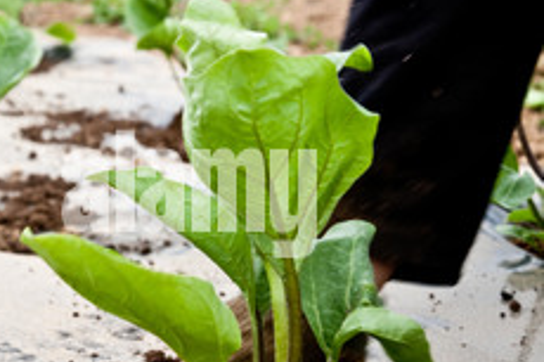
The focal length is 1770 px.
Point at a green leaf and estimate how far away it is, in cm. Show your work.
Pixel: (150, 301)
Opposite edges: (27, 230), (235, 351)
Span in the image = sqrt((235 - 27)^2 + (351 - 230)^2) = 241 px
Real span ≈ 11.4 cm
Distance = focal length * real span / span in the image = 1770 * 11.4 / 241 = 83.7 cm
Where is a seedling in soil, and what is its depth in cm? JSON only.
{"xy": [273, 261], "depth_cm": 89.7}
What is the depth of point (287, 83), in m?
0.822
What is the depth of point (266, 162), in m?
0.851
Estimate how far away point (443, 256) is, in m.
1.091
